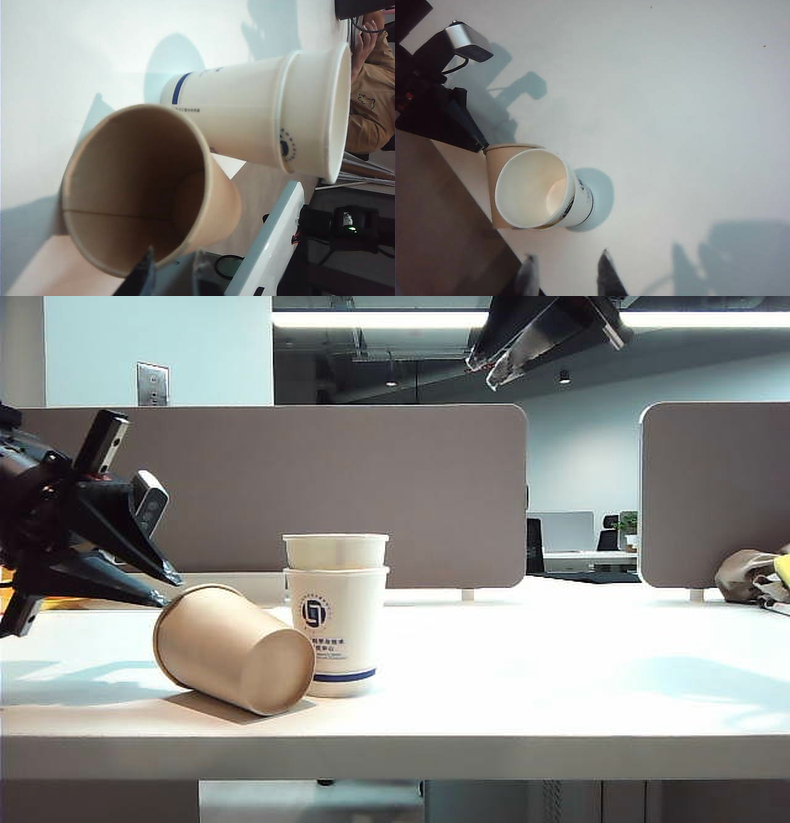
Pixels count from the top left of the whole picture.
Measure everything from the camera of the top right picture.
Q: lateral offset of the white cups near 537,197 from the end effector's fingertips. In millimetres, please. Seen from the wrist camera, the white cups near 537,197 is offset from the fingertips by 67 millimetres left.
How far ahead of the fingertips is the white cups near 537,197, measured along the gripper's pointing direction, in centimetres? Only counting the approach direction, the white cups near 537,197 is forward of the fingertip plane by 19.8 centimetres.
